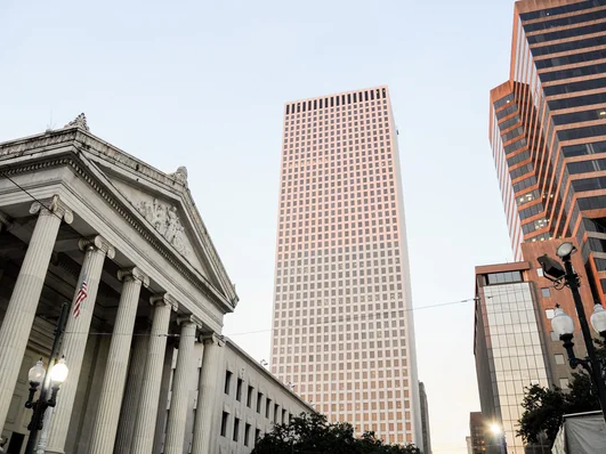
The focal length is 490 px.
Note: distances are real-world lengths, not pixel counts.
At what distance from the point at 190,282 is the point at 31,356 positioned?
11.1 meters

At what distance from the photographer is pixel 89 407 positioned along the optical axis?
33.7m

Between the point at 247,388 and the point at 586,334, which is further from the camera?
the point at 247,388

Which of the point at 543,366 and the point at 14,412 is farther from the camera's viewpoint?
the point at 543,366

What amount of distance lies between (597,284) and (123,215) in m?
75.9

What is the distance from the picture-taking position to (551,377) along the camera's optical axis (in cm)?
7777

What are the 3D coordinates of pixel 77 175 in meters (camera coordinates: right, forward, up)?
(-11.48, 24.97, 2.63)

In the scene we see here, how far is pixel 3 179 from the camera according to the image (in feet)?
83.1

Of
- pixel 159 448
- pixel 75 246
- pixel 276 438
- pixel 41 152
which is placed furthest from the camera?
pixel 276 438

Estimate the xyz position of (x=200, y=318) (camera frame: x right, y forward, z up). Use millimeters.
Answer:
(-7631, 36534, -6821)

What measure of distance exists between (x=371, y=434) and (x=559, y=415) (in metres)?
22.3

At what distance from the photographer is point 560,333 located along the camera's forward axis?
1212 centimetres

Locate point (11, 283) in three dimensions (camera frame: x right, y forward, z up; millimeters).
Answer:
(-17645, 29794, -3426)

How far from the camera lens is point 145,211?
3098cm

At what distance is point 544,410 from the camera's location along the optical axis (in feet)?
134

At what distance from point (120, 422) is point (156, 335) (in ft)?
28.4

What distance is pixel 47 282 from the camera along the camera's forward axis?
3136cm

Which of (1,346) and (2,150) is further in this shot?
(2,150)

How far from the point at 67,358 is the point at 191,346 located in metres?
12.6

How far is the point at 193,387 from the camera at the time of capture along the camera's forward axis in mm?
48615

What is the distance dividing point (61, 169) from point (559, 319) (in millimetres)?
22554

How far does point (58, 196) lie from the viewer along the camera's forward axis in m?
23.7

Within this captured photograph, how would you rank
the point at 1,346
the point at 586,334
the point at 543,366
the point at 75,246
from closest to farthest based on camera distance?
the point at 586,334
the point at 1,346
the point at 75,246
the point at 543,366
